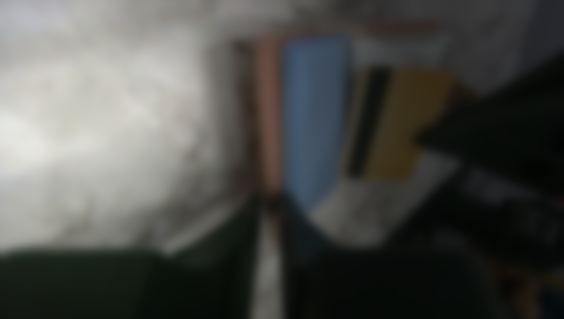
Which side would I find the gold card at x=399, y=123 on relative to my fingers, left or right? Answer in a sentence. In the photo, the gold card at x=399, y=123 is found to the right of the gripper.
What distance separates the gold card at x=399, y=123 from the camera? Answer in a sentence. From where the picture was taken, the gold card at x=399, y=123 is about 18.0 cm away.
